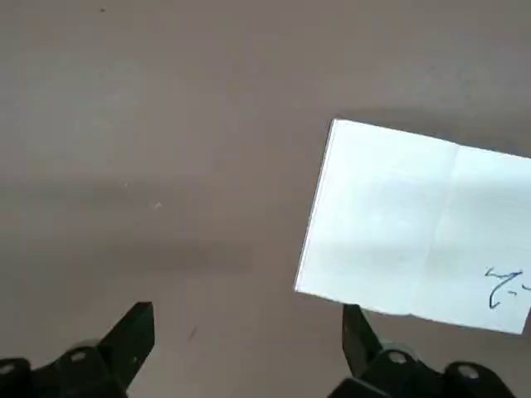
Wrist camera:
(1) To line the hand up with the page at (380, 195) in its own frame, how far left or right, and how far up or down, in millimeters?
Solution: Right by 135 mm, then up by 33 mm
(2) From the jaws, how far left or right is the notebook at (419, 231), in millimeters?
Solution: Right by 183 mm
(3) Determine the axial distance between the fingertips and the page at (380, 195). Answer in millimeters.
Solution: Approximately 222 mm
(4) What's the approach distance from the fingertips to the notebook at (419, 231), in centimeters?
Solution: Approximately 22 cm
